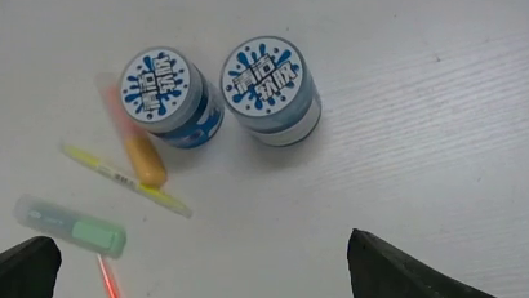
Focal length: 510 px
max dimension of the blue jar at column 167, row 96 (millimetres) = 89
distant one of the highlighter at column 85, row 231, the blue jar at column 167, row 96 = highlighter
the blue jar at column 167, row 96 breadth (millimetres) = 59
